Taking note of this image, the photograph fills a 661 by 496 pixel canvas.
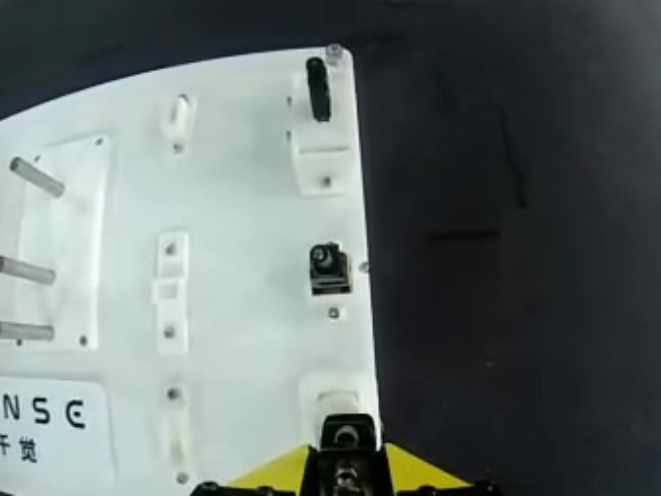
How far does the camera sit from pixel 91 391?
17.9cm

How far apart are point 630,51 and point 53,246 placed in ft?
1.330

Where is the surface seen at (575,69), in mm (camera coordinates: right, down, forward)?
(158, -126, 224)

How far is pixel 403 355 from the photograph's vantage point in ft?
0.613

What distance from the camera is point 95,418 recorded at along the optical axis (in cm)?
17.6

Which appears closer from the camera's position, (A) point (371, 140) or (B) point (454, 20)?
(A) point (371, 140)

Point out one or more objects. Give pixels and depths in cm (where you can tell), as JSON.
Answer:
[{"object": "white socket", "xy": [334, 404]}, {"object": "board", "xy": [254, 177], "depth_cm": 20.2}, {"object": "small black connector", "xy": [326, 267], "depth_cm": 16.5}]

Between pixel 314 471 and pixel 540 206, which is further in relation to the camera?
pixel 540 206

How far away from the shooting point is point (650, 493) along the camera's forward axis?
0.159 meters

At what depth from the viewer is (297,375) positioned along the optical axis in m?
0.179

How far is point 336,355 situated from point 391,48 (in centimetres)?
17.9

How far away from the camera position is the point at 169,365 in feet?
0.597

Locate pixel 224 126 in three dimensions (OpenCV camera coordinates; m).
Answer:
(-0.056, -0.065, 0.210)

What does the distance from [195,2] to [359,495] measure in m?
0.302

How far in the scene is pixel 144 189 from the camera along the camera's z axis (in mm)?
204

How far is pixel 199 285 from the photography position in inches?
7.50

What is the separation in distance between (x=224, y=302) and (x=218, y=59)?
0.466 feet

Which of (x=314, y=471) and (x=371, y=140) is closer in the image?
(x=314, y=471)
